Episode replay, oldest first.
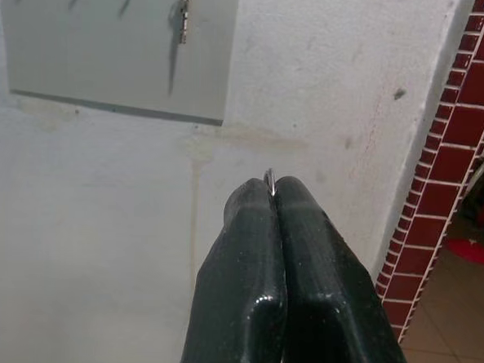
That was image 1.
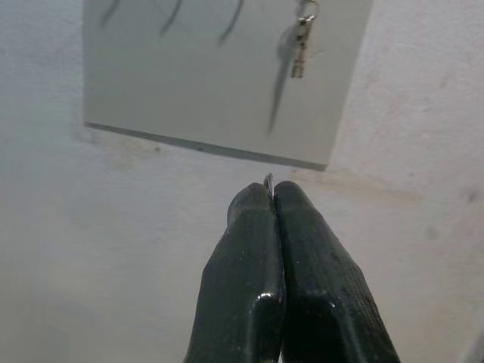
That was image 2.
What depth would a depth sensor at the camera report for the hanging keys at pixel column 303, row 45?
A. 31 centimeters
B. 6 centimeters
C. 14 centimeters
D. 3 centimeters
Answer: A. 31 centimeters
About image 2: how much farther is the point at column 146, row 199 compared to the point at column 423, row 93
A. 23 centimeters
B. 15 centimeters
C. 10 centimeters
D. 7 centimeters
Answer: D. 7 centimeters
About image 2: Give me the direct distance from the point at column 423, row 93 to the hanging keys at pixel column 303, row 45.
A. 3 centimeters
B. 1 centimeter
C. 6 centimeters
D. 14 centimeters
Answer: D. 14 centimeters
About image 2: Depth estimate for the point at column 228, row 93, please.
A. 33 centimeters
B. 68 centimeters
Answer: A. 33 centimeters
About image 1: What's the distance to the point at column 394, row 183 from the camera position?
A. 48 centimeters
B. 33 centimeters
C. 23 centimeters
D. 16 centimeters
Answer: A. 48 centimeters
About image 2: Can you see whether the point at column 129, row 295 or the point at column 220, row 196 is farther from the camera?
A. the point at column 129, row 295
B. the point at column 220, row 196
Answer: A. the point at column 129, row 295
